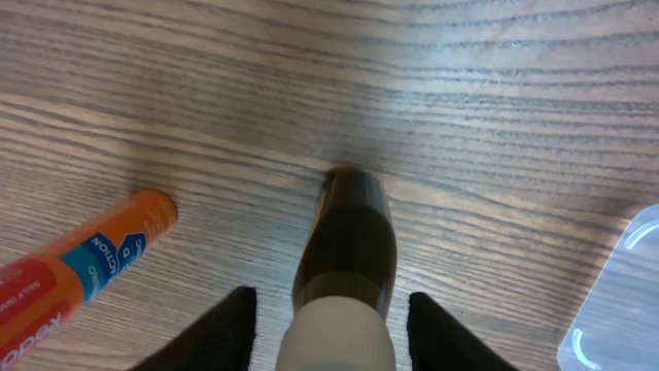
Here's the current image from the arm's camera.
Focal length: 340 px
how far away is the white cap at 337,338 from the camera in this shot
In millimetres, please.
72 millimetres
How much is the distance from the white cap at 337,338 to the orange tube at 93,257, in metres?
0.111 metres
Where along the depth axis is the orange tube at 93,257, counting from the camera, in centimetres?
13.0 centimetres
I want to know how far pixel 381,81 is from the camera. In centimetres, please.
15.7 centimetres
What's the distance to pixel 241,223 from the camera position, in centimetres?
18.6 centimetres
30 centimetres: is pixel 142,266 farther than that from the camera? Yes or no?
no
